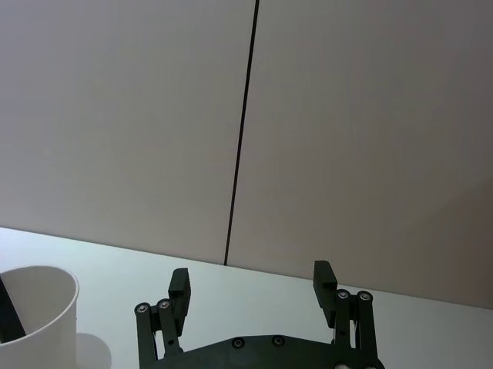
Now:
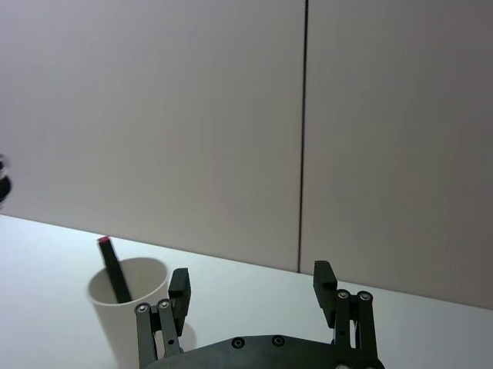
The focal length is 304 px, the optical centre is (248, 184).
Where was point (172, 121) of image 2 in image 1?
[101, 91]
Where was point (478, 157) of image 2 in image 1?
[422, 147]
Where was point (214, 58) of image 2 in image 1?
[155, 16]
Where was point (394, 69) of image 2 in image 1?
[355, 51]
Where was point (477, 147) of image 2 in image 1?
[423, 137]
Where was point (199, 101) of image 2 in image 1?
[136, 68]
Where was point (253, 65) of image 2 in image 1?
[202, 31]
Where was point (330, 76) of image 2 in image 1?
[288, 52]
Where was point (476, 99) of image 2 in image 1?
[426, 89]
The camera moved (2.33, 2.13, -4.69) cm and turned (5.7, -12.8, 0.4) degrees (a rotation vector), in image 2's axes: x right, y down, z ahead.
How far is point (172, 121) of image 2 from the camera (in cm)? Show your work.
In image 1: (101, 91)
Lens distortion: small
With the camera's turn undone = (101, 91) rotated by (-5.7, 12.8, -0.4) degrees = (180, 130)
Shift in y = 130 − 121 = 9 px, too small to triangulate
Depth ≈ 54.1 cm
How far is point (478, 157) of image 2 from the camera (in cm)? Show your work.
In image 1: (422, 147)
Lens distortion: small
With the camera's turn undone = (422, 147) rotated by (-5.7, 12.8, -0.4) degrees = (525, 172)
Shift in x = 525 − 478 = 47 px
Pixels from centre = 525 − 248 = 277 px
Depth = (focal length × move right − pixels from centre × move ahead) / shift = (304 × 2.33 − 277 × (-4.69)) / 47 = (708.32 − (-1299.13)) / 47 = 2007.45 / 47 = 42.7 cm
